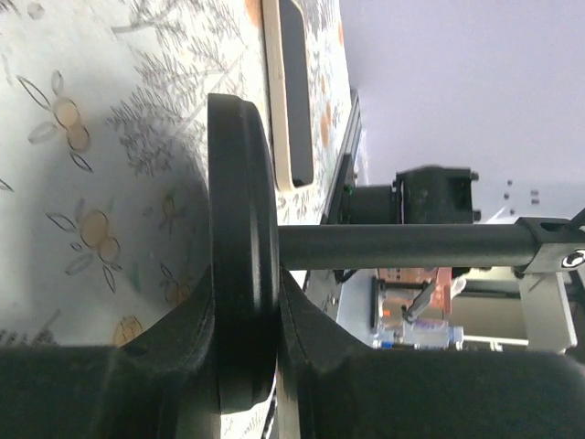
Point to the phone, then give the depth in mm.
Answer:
[293, 91], 312 mm

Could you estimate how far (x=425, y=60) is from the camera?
69.7 centimetres

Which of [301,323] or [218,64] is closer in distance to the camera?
[301,323]

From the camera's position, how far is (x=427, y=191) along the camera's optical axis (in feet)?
1.501

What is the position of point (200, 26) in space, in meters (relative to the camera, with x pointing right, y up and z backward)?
(-0.048, 0.100, -0.200)

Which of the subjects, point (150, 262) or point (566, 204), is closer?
point (150, 262)

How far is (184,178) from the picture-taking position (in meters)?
0.180

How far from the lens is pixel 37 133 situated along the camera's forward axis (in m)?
0.107

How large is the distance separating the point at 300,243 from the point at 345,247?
18mm

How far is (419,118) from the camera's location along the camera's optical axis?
2.496 ft

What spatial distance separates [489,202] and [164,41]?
402mm

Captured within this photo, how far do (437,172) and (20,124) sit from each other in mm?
434

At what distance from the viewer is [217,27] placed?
218 millimetres

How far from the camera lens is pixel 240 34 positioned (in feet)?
0.818

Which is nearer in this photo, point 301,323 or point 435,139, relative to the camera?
point 301,323

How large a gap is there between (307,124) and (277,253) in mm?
257

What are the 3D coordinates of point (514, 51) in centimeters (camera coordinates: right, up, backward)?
(35.6, 27.1, -66.5)

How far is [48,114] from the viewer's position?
0.363ft
